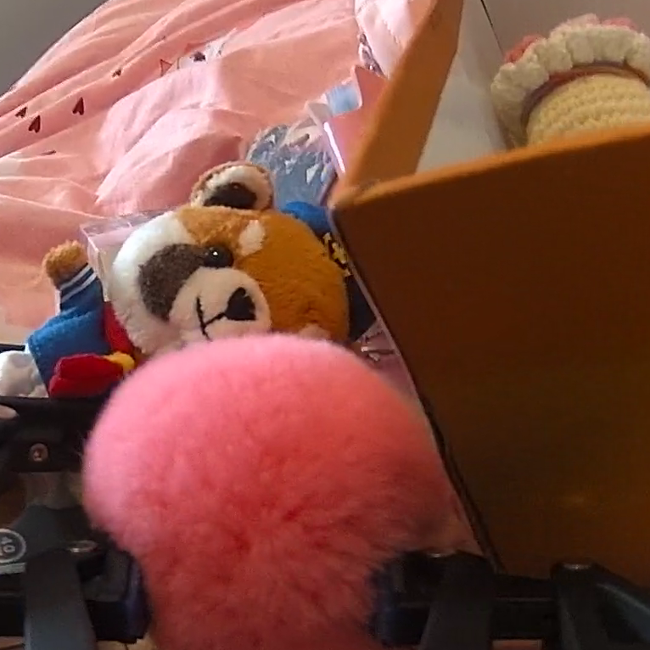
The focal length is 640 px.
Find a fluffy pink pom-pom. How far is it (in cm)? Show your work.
Position in the image: (265, 504)
Opposite edges: (141, 571), (434, 445)
Size in the image = sqrt((434 - 141)^2 + (571 - 445)^2) = 319 px
Real size: about 5.4 cm
Distance from the camera = focal length * real size / size in the image = 640 * 5.4 / 319 = 10.8 cm
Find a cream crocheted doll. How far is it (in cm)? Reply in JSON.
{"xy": [579, 88], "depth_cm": 16.0}
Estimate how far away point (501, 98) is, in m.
0.18
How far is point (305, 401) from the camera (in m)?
0.11
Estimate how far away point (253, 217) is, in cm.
17.5
